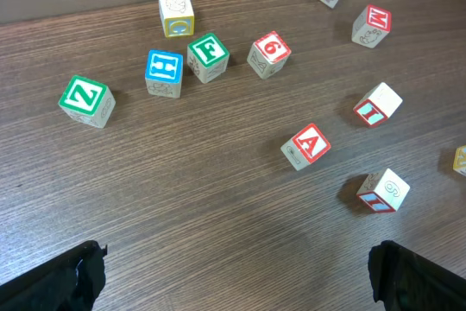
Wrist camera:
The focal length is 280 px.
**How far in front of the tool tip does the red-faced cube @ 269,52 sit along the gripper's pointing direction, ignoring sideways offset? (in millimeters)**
218

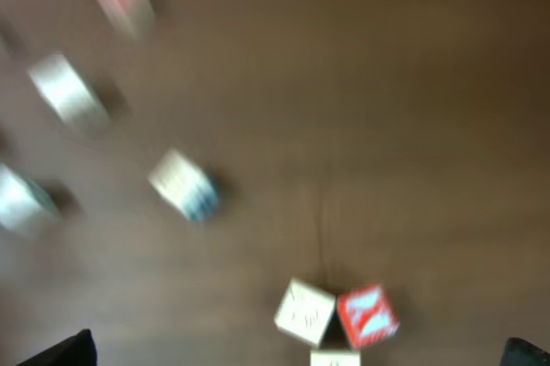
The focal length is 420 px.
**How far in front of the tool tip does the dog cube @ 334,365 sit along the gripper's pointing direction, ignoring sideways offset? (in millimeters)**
120

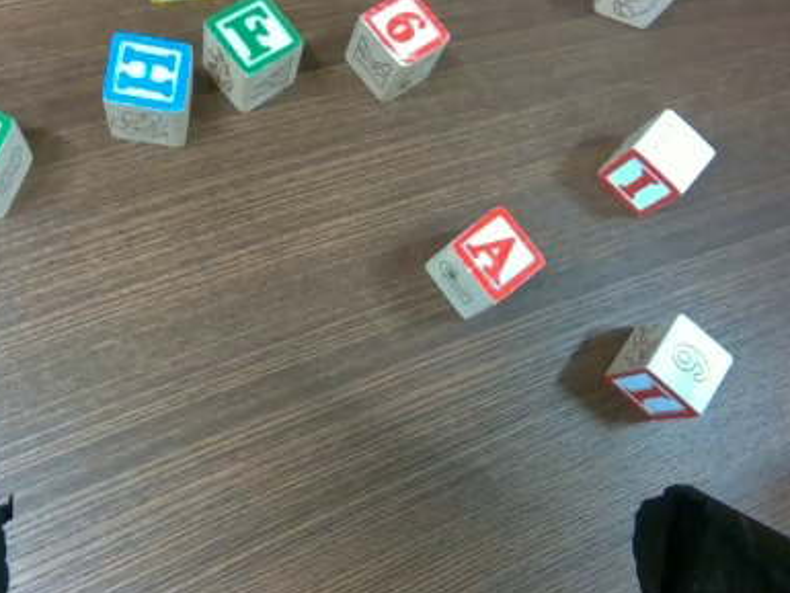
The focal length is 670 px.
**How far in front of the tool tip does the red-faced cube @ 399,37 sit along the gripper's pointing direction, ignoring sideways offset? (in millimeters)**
218

